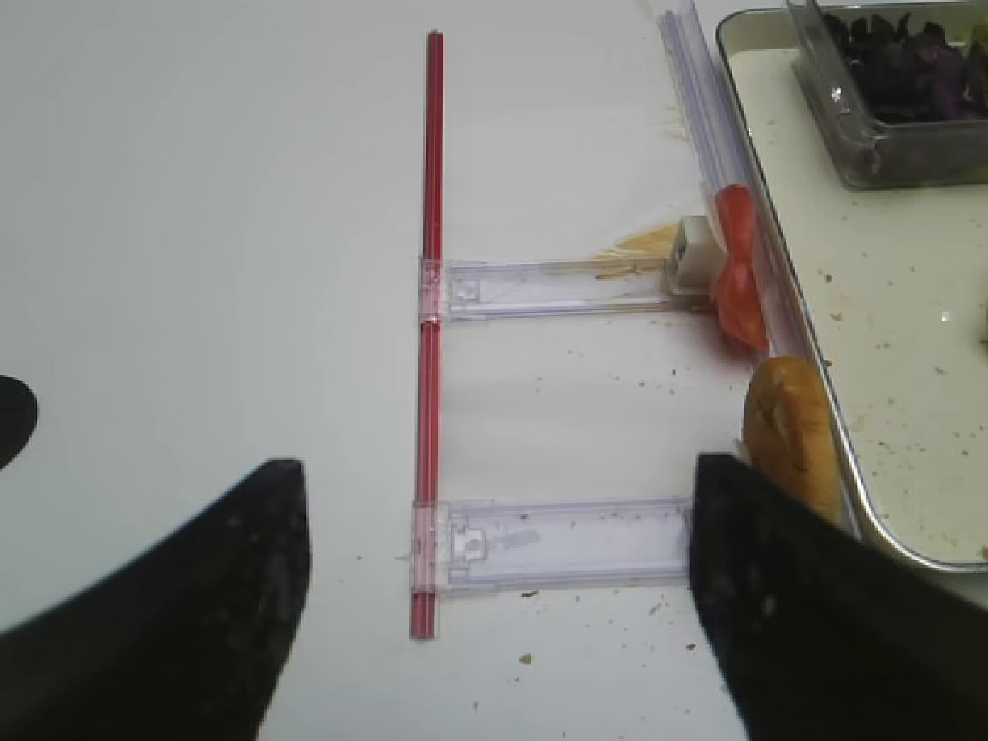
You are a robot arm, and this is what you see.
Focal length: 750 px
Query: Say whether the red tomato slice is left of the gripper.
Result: No
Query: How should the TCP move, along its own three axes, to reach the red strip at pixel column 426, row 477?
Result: Shift 3.1 centimeters left, 12.0 centimeters down and 20.1 centimeters forward.
